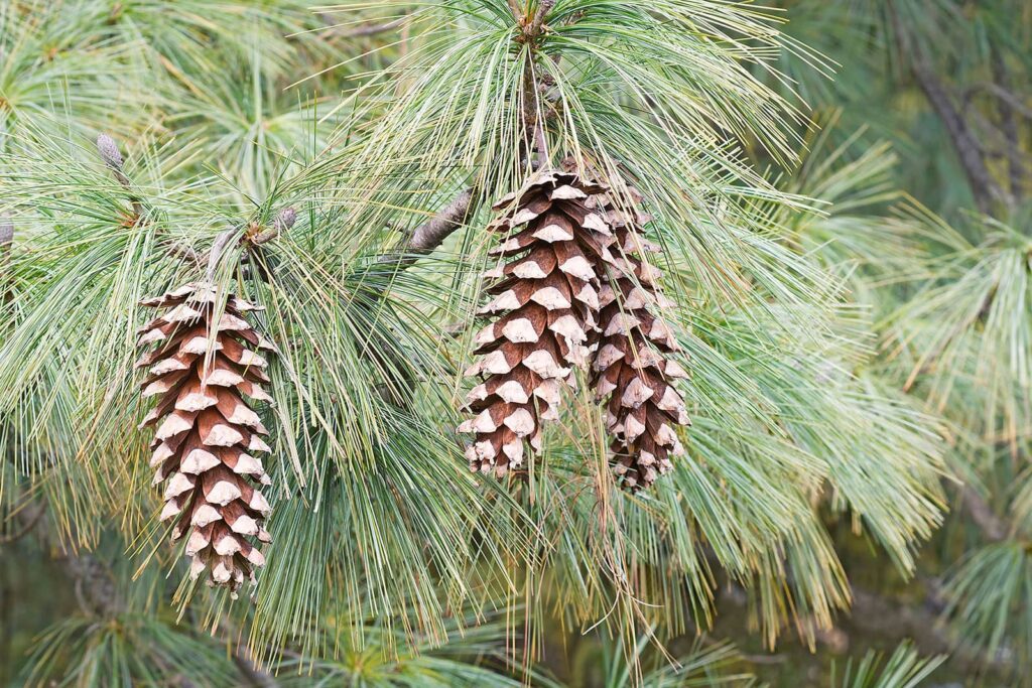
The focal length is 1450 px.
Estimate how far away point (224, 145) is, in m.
0.951
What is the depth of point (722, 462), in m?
0.849
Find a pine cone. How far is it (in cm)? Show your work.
Position in the image: (208, 428)
Edge pixels: (191, 286), (232, 589)
Size in pixels = √((232 - 191)² + (589 - 286)²) = 306 px
Actual size ≈ 14.8 cm
Depth = focal length × actual size / size in pixels = 1450 × 14.8 / 306 = 70.1 cm
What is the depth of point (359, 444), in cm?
73.9
